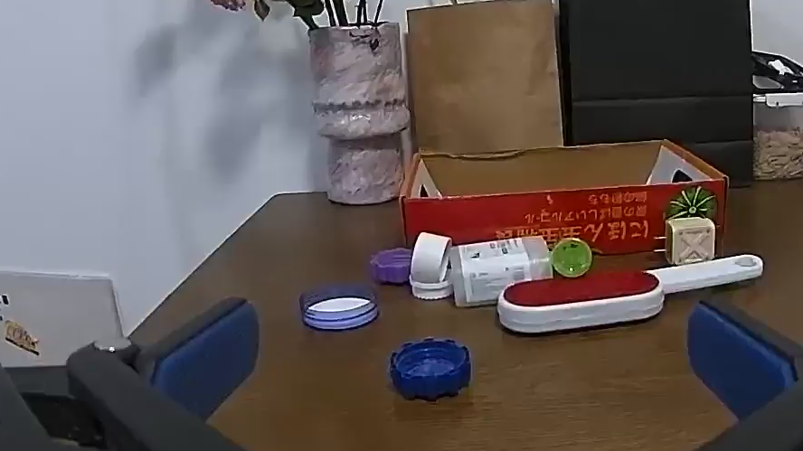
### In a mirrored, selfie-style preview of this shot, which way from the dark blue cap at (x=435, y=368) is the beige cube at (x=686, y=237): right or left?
left

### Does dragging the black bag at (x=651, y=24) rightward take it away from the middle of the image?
yes

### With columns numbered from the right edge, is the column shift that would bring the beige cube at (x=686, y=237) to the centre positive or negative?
positive

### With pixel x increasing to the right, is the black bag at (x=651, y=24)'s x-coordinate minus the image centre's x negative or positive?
positive

